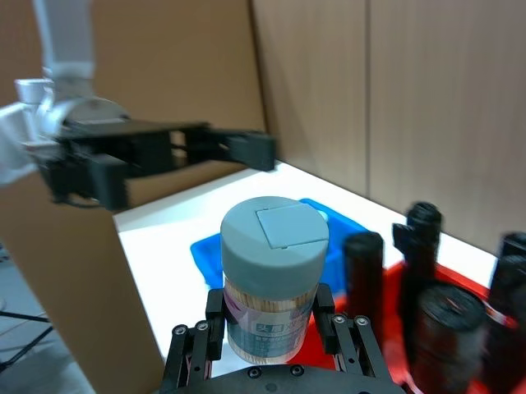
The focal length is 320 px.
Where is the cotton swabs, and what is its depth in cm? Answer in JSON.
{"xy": [274, 271], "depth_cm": 12.1}
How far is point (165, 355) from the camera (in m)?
0.421
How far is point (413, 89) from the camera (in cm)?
52.7
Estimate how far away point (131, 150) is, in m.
0.171
